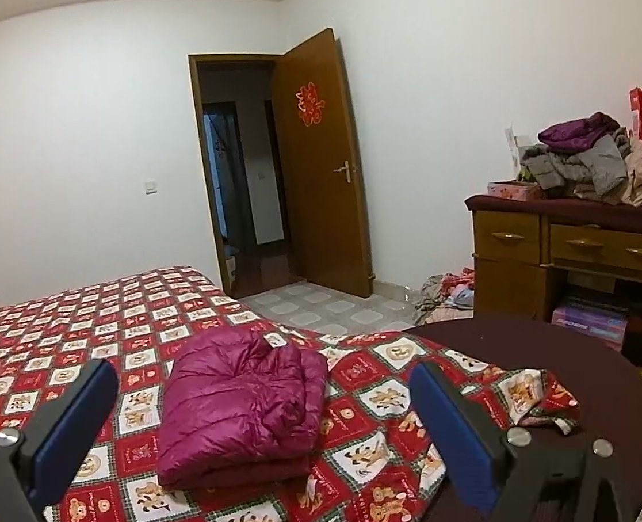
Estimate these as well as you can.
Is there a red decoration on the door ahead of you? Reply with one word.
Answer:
Yes
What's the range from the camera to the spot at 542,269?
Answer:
Approximately 979 mm.
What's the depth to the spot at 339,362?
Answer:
About 591 mm.
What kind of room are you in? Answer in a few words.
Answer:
A bedroom with white walls
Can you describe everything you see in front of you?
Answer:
A folded, shiny purple padded item lies on a bed with a red, white and green checked cover showing teddy bears. Behind it, a brown door stands open onto a dim hallway. On the right, a wooden desk has a pile of clothes on top, and more fabric is heaped on the floor beside it.
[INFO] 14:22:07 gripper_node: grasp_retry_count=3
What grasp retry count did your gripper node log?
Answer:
The logged grasp retry count is 3.
